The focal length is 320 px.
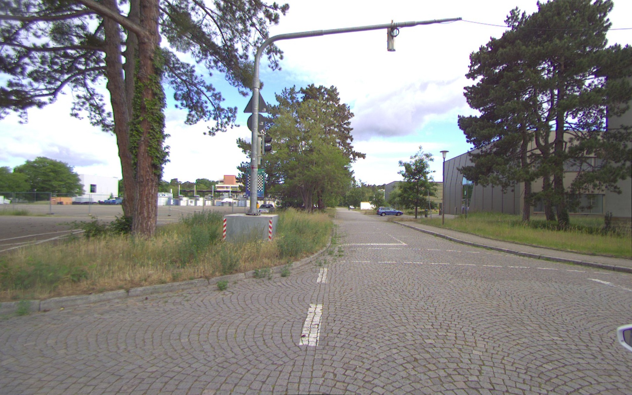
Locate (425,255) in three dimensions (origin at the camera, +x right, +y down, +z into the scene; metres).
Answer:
(3.15, 1.57, 9.51)

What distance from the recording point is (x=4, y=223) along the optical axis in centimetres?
1349

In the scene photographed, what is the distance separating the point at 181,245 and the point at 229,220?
212cm

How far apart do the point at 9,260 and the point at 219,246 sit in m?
3.91

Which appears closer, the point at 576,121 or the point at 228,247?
the point at 228,247

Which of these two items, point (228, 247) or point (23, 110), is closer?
point (228, 247)

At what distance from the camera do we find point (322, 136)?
4636 cm

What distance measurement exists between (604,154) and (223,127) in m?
23.2

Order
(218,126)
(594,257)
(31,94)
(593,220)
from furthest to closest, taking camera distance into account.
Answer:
(593,220), (218,126), (31,94), (594,257)

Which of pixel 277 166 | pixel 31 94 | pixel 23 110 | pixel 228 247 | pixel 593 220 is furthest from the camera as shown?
pixel 277 166

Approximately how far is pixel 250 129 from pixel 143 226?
166 inches

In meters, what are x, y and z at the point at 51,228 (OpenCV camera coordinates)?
(-10.16, 1.04, 12.35)

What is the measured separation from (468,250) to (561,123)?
1998 cm

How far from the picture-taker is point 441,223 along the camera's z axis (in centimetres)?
2294

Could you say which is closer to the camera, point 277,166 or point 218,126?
point 218,126

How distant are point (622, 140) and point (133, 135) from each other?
102 feet

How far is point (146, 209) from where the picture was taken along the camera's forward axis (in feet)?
31.5

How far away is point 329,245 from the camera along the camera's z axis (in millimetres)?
11594

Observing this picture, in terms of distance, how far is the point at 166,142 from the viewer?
10.0 m

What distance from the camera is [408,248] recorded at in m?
10.9

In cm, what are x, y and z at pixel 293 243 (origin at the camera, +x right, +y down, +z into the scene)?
(-65, 110, 857)

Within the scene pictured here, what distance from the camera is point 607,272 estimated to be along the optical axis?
7.84m

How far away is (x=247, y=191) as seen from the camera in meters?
10.2
